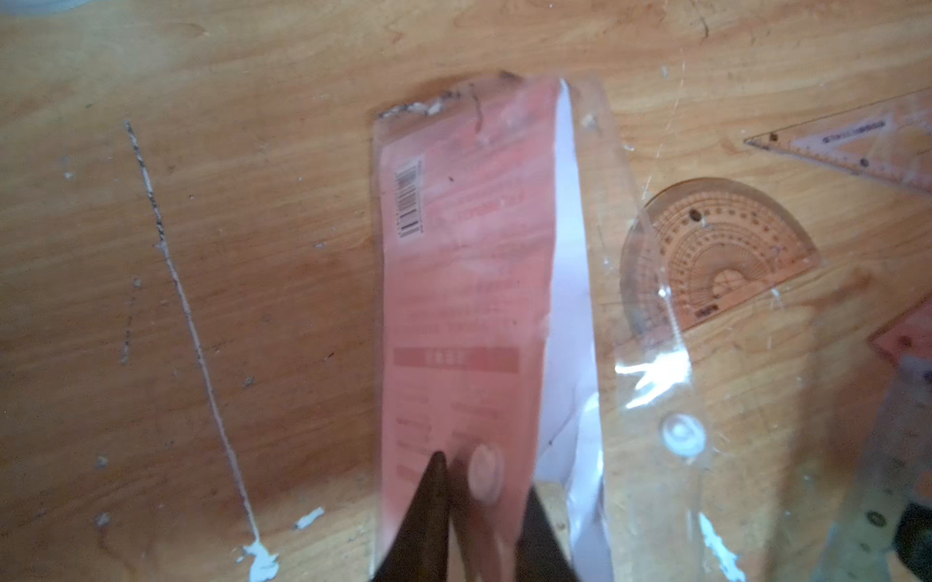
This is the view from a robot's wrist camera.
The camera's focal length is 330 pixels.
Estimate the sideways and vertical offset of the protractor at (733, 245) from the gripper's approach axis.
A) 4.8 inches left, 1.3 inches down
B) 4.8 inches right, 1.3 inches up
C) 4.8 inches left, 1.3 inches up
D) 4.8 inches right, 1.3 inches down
B

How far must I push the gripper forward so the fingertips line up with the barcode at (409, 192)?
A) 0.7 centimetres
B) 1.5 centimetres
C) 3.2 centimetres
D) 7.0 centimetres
D

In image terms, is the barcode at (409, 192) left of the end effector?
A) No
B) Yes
B

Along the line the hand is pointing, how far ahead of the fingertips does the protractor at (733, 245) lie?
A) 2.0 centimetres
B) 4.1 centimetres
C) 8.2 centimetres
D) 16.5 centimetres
C

